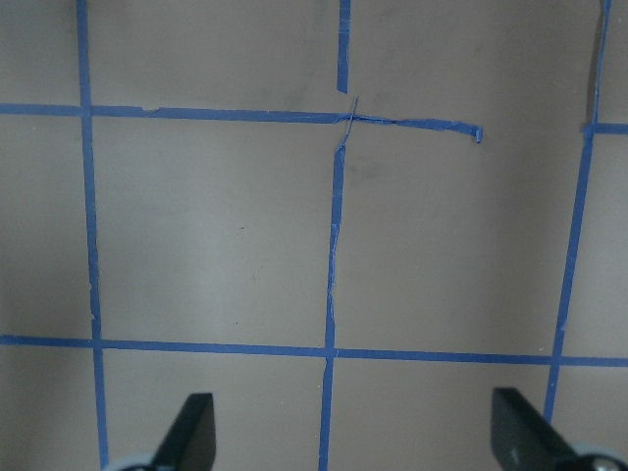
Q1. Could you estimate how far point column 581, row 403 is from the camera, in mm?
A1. 493

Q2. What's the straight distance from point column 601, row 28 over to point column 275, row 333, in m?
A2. 0.431

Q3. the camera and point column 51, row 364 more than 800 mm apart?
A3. no

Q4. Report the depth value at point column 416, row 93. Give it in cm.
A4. 43.5

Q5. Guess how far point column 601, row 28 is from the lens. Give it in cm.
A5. 42.2

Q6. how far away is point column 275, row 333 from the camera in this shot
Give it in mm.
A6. 481

